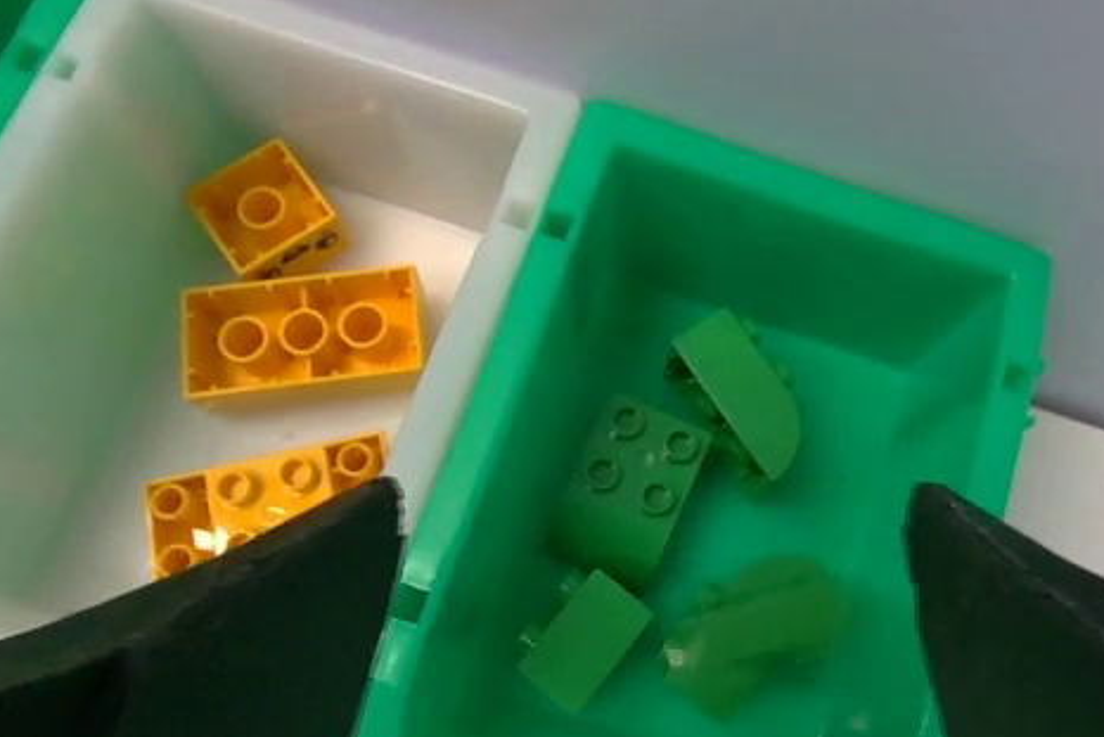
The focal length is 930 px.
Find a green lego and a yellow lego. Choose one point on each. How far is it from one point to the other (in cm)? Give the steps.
Green lego: pixel (645, 453), depth ≈ 25.7 cm
Yellow lego: pixel (266, 214), depth ≈ 27.2 cm
Difference in the image plane ≈ 13.2 cm
Depth difference = 27.2 − 25.7 = 1.5 cm
Straight-line distance = √(difference in the image plane² + depth difference²) = √(13.2² + 1.5²) = 13.3 cm
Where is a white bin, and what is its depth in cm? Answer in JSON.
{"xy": [43, 406], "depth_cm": 23.2}
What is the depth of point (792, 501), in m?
0.28
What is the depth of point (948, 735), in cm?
12.6
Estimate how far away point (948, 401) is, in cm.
24.2
